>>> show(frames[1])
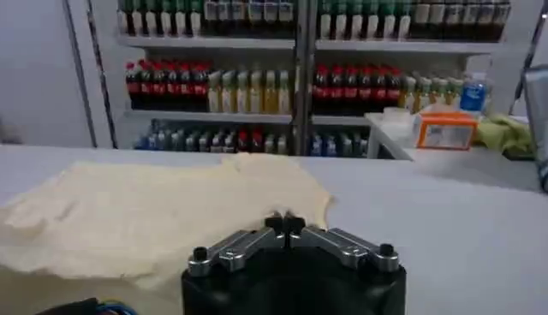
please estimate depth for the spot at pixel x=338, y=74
Its depth is about 139.4 centimetres.
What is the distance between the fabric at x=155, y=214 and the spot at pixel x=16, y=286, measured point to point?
About 18.4 centimetres apart.
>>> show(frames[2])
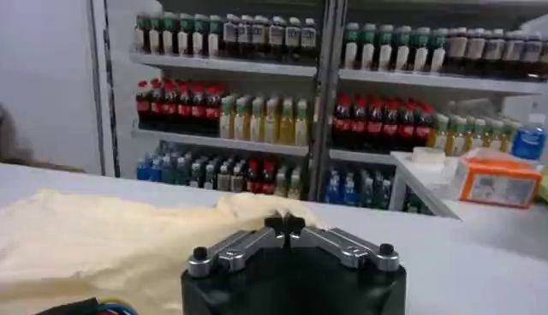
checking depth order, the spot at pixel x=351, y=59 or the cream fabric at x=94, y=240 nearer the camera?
The cream fabric at x=94, y=240 is nearer the lens.
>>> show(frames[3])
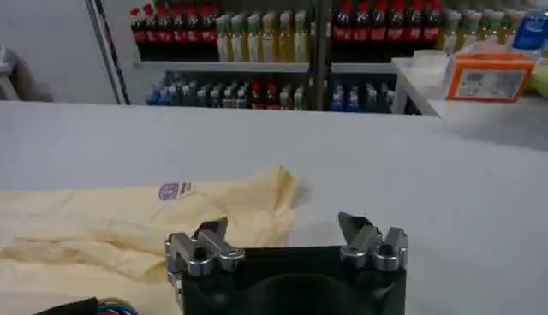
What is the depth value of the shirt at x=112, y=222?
It's roughly 33.7 centimetres from the lens.
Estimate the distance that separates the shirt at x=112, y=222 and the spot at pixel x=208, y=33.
I'd say 119.2 centimetres.
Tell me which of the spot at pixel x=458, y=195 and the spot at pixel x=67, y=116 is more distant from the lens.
That would be the spot at pixel x=67, y=116.
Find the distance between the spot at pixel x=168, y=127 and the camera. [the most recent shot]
I'd say 57.3 centimetres.
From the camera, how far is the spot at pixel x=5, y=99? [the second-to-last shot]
I'd estimate 216.5 centimetres.
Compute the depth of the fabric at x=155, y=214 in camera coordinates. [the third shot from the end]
47.1 centimetres from the camera.
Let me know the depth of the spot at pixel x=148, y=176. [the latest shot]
Estimated at 42.1 centimetres.
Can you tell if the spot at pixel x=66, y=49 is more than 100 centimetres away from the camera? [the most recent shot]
yep
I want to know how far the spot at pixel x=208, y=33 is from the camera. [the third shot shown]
Roughly 131.3 centimetres from the viewpoint.
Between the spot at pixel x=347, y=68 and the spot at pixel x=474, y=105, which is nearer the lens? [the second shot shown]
The spot at pixel x=347, y=68, by the look of it.
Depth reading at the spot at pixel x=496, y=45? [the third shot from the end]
The depth is 132.9 centimetres.
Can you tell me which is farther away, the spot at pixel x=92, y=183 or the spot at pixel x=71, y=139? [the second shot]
I'd go with the spot at pixel x=71, y=139.
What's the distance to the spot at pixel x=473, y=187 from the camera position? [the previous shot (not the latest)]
I'd say 65.2 centimetres.
